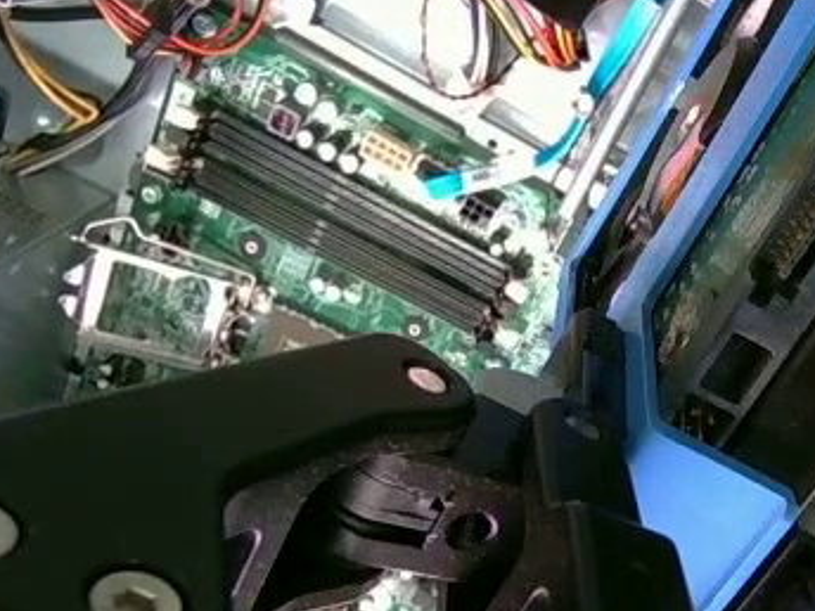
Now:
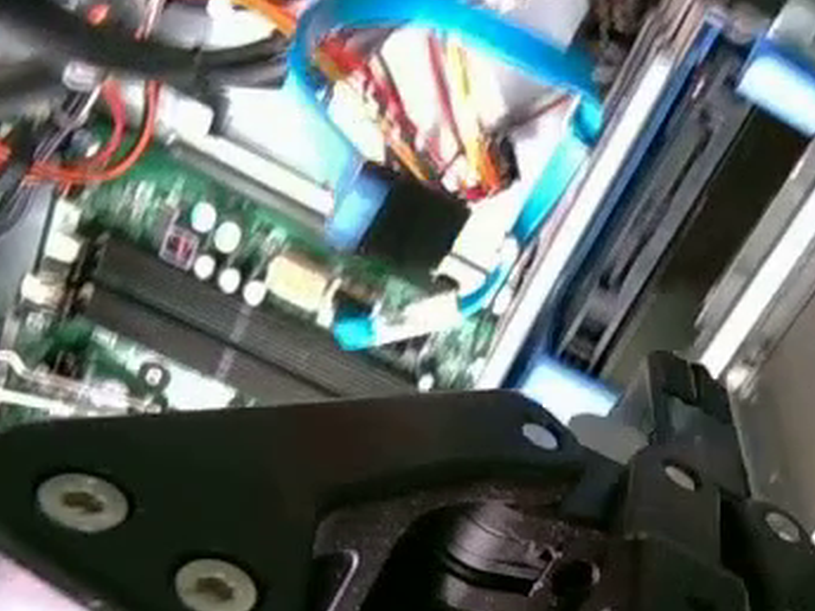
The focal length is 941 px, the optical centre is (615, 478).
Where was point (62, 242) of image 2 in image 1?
[181, 113]
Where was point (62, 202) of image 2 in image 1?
[180, 81]
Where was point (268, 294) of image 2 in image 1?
[360, 167]
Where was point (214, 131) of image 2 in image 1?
[315, 20]
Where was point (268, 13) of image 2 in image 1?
out of view
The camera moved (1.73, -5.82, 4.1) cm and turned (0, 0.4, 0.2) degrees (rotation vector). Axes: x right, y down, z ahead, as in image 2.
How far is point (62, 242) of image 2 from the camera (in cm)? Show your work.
Same point in image 1: (181, 113)
Lens distortion: small
Corrected for the turn = (181, 113) rotated by (0, -0.4, -0.2) degrees = (172, 113)
Shift in y = 113 - 242 = -129 px
Pixels from centre = 113 - 478 = -365 px
Depth = (focal length * move down - pixels from centre * move ahead) / shift = (941 * (-5.82) - (-365) * 4.1) / (-129) = (-5476.62 - (-1496.5)) / (-129) = -3980.12 / (-129) = 30.9 cm
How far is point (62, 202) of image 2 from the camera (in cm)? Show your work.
Same point in image 1: (180, 81)
Lens distortion: small
Corrected for the turn = (180, 81) rotated by (0, -0.4, -0.2) degrees = (171, 81)
Shift in y = 81 - 202 = -121 px
Pixels from centre = 81 - 478 = -397 px
Depth = (focal length * move down - pixels from centre * move ahead) / shift = (941 * (-5.82) - (-397) * 4.1) / (-121) = (-5476.62 - (-1627.7)) / (-121) = -3848.92 / (-121) = 31.8 cm
